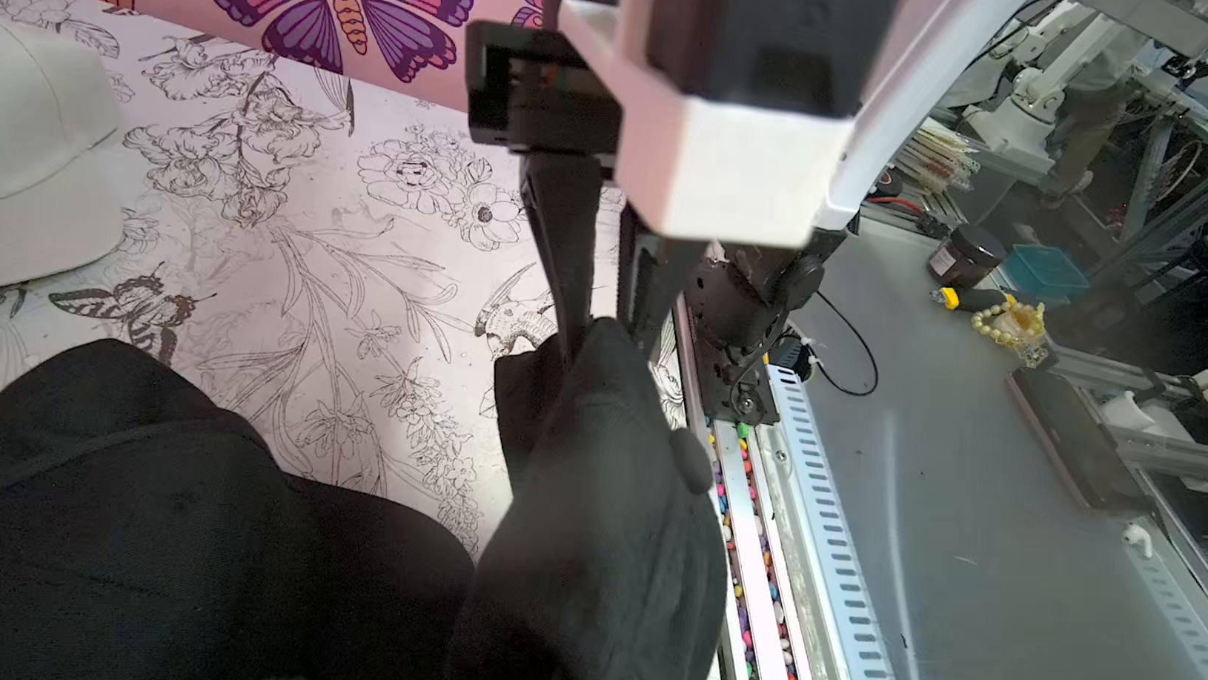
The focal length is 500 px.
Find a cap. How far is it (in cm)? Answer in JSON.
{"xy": [15, 212], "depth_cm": 33.2}
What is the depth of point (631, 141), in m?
0.092
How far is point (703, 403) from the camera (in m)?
0.440
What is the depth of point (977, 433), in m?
0.535
